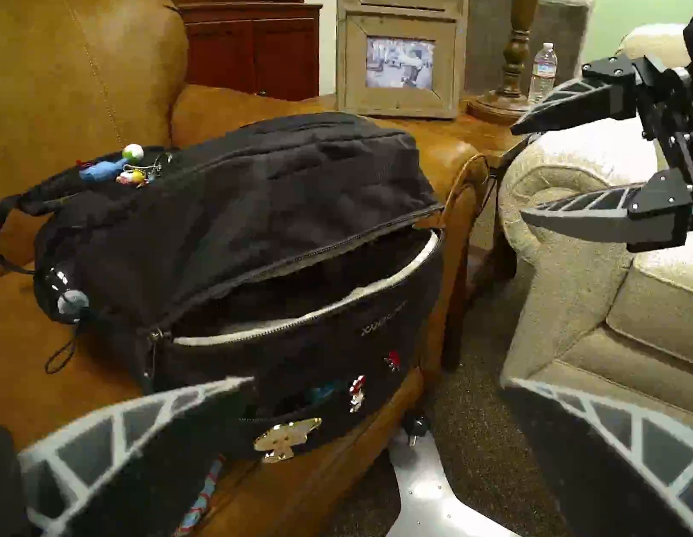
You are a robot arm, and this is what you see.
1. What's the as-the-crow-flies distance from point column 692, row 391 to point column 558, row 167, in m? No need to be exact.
0.52 m
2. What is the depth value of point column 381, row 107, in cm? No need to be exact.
98 cm
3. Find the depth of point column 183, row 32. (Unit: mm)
924 mm
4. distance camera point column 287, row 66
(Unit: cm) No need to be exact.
197 cm
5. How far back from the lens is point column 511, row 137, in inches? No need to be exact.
36 in
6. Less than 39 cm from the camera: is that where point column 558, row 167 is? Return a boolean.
false
